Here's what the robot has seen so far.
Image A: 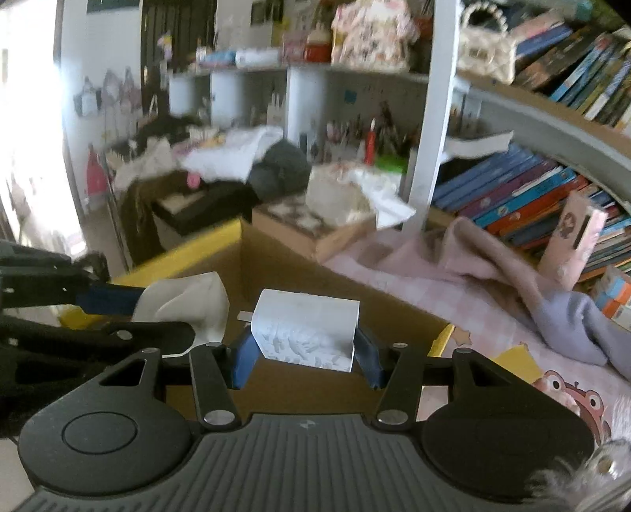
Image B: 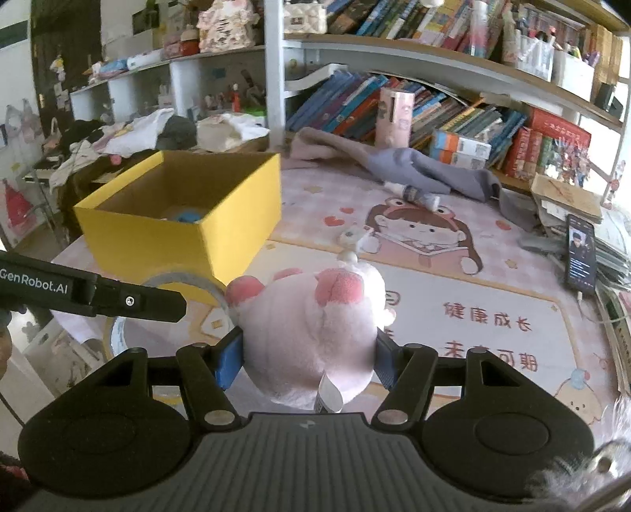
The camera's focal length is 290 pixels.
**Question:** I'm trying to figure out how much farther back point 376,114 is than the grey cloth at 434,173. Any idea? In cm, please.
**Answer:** 9.9 cm

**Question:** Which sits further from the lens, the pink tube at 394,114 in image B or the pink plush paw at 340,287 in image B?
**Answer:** the pink tube

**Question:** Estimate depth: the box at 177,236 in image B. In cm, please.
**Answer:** 28.5 cm

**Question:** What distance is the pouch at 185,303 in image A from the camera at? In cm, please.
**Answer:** 15.0 cm

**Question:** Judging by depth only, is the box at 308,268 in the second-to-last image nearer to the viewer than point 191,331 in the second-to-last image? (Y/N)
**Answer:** N

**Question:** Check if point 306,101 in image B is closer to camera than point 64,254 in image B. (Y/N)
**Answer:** N

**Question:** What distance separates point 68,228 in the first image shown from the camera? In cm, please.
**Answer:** 186.4 cm

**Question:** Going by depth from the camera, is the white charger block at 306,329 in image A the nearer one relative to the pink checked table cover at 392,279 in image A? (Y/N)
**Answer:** Y

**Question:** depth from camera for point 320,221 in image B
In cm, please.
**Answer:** 50.0 cm

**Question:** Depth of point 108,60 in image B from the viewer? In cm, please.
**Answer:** 101.8 cm

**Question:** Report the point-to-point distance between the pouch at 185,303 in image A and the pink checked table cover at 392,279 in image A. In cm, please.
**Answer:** 35.2 cm

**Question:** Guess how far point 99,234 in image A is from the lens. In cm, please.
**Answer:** 177.9 cm

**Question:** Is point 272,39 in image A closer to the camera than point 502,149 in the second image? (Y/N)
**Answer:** N

